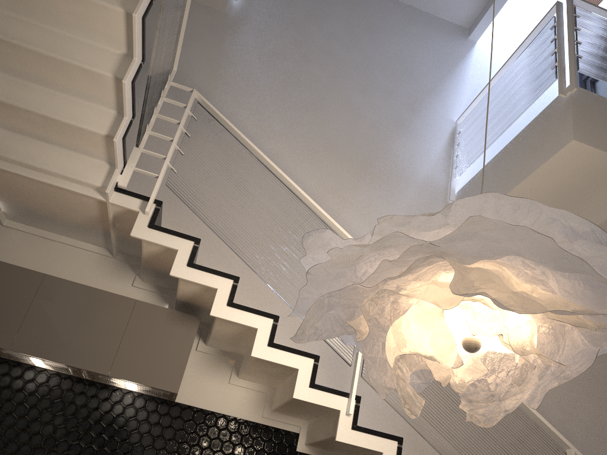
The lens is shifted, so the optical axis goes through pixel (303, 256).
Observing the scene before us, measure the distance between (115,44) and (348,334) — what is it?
209cm

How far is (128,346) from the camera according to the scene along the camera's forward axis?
134 inches

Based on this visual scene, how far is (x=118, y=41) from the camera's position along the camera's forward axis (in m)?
2.77

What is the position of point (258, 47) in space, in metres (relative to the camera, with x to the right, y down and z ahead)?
(-0.45, -2.08, 5.20)

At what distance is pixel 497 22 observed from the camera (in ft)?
21.1

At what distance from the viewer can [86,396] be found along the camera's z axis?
3521 mm

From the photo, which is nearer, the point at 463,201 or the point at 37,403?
the point at 463,201

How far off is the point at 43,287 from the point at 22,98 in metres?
1.19

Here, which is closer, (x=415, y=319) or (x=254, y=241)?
(x=415, y=319)

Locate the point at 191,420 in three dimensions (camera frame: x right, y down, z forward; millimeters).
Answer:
(-779, 1137, 3639)

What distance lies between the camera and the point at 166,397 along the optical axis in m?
3.57

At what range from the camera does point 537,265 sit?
1348 mm

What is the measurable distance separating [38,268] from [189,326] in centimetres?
123

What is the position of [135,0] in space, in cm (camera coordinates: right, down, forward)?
(-84, -129, 264)

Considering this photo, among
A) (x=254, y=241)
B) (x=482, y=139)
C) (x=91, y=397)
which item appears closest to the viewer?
(x=254, y=241)

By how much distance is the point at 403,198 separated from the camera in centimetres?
494

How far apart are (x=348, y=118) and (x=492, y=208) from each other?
4.14 m

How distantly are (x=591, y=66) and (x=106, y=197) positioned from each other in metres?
3.49

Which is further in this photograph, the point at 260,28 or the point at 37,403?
the point at 260,28

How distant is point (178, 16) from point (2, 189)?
1601mm

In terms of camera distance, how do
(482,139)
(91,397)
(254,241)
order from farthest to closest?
(482,139) > (91,397) > (254,241)

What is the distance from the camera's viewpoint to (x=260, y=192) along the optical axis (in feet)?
11.2

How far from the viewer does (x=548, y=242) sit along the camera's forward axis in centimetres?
110
